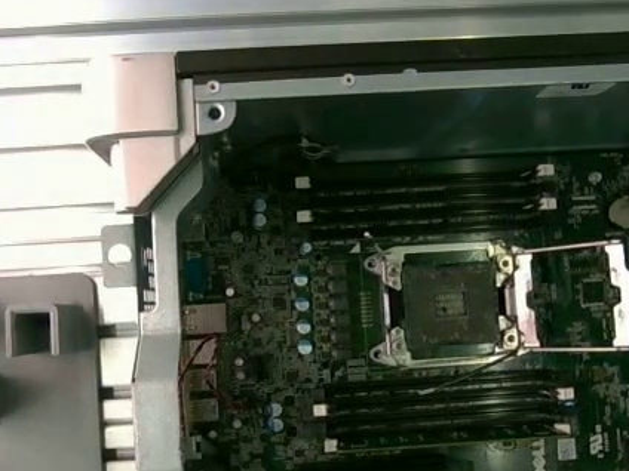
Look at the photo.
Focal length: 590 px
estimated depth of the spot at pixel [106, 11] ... 0.391 meters.
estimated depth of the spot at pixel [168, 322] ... 0.219 meters.
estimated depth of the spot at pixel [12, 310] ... 0.319 meters.
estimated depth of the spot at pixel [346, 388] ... 0.351 meters.
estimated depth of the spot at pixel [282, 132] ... 0.294 meters.
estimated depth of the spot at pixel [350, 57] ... 0.223 meters.
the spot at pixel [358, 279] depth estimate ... 0.365 meters.
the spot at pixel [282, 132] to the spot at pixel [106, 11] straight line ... 0.184 meters.
